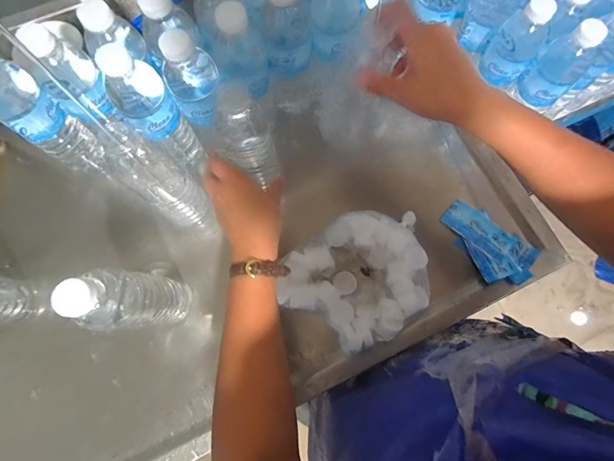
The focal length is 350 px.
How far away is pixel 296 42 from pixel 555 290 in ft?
4.448

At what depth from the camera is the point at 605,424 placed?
7.50 inches

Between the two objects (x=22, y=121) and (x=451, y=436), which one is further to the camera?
(x=22, y=121)

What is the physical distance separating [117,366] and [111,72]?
35.9 centimetres

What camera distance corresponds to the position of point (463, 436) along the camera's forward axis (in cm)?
21.7

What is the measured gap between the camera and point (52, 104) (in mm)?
418

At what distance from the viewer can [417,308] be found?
0.460 m

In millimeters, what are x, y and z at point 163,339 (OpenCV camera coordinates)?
(-192, 146, 484)

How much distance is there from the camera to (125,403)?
18.14 inches

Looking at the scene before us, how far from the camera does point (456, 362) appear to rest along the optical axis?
0.304 meters

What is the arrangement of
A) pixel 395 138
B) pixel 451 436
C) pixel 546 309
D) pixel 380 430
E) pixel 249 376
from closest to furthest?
pixel 451 436
pixel 380 430
pixel 249 376
pixel 395 138
pixel 546 309

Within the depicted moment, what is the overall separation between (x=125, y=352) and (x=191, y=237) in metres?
0.172

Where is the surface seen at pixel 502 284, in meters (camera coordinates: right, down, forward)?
(0.272, 0.075, 0.483)

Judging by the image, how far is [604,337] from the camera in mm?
1236

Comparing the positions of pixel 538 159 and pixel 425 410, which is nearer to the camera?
pixel 425 410

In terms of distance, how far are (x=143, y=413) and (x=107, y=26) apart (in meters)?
0.453

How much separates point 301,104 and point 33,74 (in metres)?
0.325

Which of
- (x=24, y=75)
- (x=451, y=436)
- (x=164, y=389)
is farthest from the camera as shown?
(x=164, y=389)

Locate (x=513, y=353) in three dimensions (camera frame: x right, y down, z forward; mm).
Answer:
(167, 99, 280)

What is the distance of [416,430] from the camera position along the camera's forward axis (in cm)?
25.5

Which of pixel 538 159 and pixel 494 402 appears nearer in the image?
pixel 494 402

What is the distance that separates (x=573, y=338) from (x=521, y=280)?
3.769ft

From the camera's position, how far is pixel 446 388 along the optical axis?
27.2 cm
